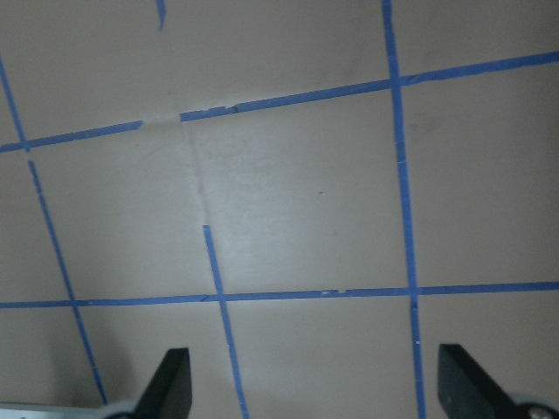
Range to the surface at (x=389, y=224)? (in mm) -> about 468 mm
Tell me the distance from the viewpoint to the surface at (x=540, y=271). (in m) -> about 0.443 m
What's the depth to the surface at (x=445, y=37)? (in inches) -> about 15.9 in
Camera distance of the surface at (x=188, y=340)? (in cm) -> about 57.8 cm
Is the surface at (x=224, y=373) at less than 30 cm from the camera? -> no
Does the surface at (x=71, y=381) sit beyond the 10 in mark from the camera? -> yes
